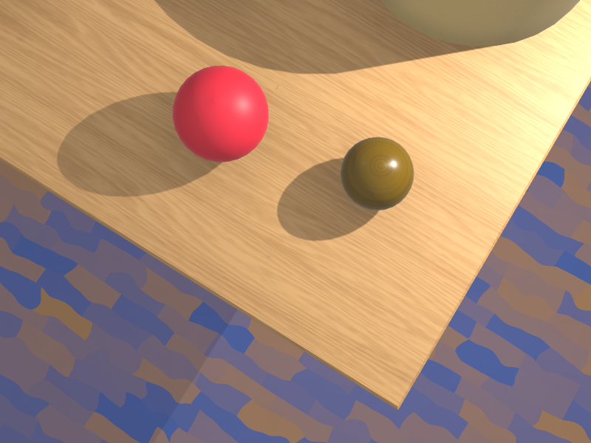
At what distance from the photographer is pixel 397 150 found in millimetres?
543

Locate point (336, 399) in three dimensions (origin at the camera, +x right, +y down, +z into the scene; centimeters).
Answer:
(6.8, 29.6, 133.5)

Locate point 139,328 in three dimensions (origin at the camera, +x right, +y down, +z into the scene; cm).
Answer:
(-26.2, 18.0, 134.9)

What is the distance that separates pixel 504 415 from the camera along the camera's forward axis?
4.379ft

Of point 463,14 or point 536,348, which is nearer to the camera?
point 463,14

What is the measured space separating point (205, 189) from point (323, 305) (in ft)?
0.395

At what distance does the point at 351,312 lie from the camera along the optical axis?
0.571 metres

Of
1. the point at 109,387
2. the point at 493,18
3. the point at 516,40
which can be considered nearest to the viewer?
the point at 493,18

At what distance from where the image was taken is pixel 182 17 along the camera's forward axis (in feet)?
1.979

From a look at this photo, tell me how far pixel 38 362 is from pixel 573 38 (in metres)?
1.043

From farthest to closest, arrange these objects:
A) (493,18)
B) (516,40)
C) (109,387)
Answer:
(109,387) > (516,40) > (493,18)

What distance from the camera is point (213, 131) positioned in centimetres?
52.8

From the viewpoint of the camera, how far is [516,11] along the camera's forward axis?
0.536 metres

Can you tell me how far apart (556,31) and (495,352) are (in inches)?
33.12

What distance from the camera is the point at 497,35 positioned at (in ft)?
1.906

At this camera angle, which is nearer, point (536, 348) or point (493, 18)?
point (493, 18)

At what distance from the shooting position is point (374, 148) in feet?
1.772

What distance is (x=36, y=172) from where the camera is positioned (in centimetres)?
58.3

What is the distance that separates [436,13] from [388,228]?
15.5 cm

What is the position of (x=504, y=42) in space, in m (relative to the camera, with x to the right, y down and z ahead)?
(0.157, -0.134, 0.599)

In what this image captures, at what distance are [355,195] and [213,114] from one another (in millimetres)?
110

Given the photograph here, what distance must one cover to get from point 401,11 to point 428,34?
0.090 feet
